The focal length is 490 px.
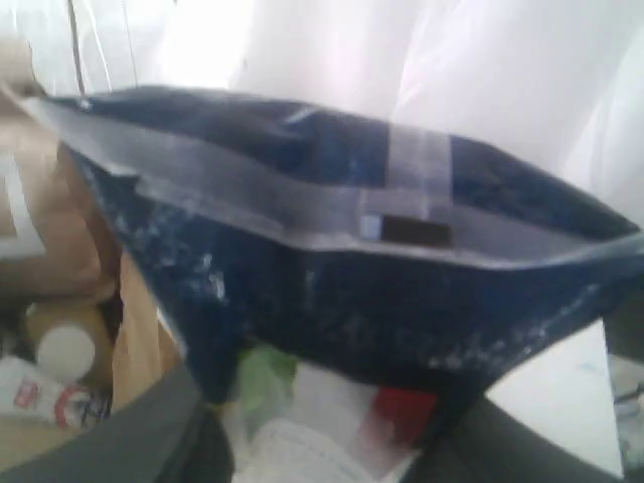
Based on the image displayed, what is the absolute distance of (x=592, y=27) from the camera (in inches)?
22.07

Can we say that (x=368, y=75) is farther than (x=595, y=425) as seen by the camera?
Yes

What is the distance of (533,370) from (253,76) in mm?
520

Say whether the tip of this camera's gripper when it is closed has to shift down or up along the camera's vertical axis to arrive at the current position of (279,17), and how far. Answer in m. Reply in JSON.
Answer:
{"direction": "up", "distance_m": 0.286}

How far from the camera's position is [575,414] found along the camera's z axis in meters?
0.536

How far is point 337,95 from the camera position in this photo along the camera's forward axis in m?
0.690

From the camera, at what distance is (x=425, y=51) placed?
623 millimetres

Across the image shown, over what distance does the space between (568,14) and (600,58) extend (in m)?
0.067

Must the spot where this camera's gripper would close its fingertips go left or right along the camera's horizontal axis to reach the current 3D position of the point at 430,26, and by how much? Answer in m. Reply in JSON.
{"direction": "right", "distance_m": 0.131}

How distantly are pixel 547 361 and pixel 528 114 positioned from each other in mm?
307

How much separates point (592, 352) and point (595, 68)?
33.3cm

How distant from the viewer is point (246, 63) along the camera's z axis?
69.2 centimetres

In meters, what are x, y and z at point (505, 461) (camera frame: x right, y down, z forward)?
(0.023, 0.031, 0.063)

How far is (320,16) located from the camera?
0.620 meters

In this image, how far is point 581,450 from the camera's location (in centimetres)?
50.9

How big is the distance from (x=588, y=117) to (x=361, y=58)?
0.294 metres

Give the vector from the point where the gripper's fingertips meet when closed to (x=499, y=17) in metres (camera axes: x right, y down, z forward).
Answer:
(0.205, -0.263, 0.456)

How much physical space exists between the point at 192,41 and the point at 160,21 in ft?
0.160

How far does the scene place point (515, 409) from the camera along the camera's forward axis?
0.535 meters

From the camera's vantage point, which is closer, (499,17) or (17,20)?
(499,17)

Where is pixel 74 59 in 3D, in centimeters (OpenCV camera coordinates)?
(-36.8, -23.6, 74.8)

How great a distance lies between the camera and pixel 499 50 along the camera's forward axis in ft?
1.973

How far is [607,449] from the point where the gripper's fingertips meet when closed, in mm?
532

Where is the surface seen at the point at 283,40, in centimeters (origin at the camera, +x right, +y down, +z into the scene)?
(-5.0, -23.3, 65.4)
